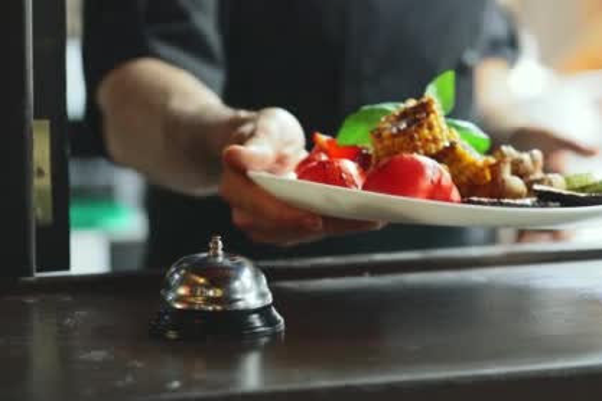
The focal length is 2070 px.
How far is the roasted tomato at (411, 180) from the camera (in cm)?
133.7
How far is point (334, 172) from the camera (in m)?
1.35
